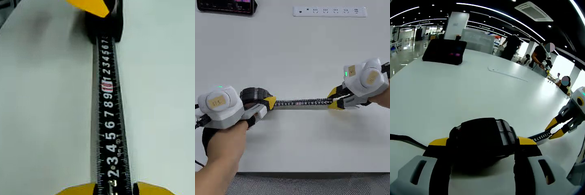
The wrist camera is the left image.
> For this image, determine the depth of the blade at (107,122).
Close to 0.145 m.
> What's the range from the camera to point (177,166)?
It's roughly 0.137 m from the lens.
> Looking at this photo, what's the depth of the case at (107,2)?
Its depth is about 0.184 m.
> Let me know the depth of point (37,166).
The camera is 0.148 m from point (37,166).
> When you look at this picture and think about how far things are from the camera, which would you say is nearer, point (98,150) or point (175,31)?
The nearer one is point (98,150).
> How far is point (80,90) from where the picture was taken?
About 0.188 m from the camera.
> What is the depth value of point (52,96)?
Close to 0.187 m.
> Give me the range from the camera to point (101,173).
Around 0.114 m.
